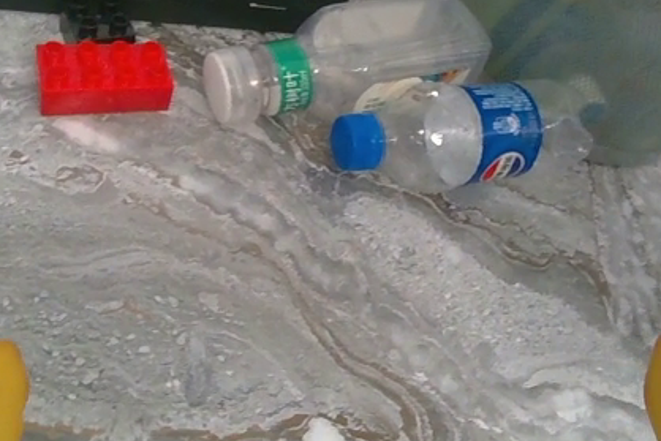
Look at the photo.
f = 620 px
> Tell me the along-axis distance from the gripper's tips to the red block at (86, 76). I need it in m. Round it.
roughly 0.22 meters
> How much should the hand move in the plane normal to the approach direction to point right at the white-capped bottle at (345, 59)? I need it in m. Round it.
right: 0.01 meters; down: 0.03 meters
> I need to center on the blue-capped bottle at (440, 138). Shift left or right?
right
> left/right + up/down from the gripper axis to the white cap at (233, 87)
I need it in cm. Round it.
left: 5 centimeters; down: 4 centimeters
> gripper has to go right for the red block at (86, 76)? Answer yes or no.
no
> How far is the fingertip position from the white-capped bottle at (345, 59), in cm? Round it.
roughly 26 centimeters
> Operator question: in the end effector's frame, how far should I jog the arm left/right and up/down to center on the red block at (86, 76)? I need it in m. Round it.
left: 0.12 meters; down: 0.03 meters
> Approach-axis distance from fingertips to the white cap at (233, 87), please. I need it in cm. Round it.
roughly 22 centimeters
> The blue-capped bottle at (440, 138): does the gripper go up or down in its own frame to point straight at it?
down
